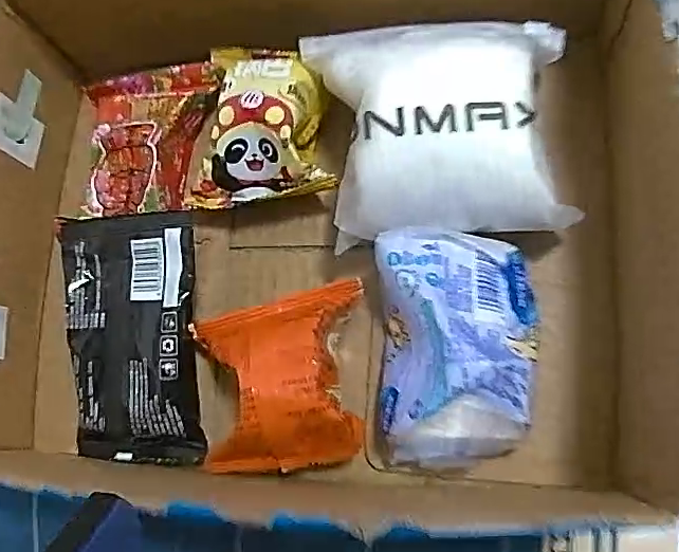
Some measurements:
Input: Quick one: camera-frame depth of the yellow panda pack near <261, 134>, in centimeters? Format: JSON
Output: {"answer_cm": 31.5}
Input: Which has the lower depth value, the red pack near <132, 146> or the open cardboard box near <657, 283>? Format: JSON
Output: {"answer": "open cardboard box"}
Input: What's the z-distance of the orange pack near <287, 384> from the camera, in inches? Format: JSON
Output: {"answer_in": 10.6}
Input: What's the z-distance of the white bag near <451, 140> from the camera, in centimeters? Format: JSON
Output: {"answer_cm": 26.8}
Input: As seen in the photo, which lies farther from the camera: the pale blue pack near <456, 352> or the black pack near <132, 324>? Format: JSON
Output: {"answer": "black pack"}
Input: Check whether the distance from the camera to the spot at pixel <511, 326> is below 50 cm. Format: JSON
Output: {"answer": true}
